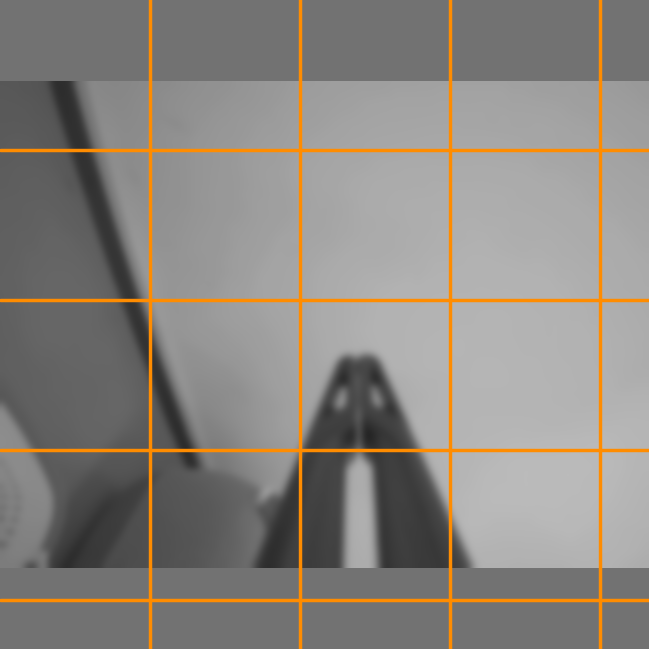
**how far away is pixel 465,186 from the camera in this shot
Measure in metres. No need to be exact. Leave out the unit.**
0.55

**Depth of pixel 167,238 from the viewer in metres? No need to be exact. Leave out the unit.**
0.65

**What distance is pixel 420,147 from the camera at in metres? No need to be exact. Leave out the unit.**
0.53

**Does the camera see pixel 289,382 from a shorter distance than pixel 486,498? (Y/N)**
Y

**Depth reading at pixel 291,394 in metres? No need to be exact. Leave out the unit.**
0.81

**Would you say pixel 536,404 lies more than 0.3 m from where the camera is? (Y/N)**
Y

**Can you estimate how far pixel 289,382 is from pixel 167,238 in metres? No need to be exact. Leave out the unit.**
0.40

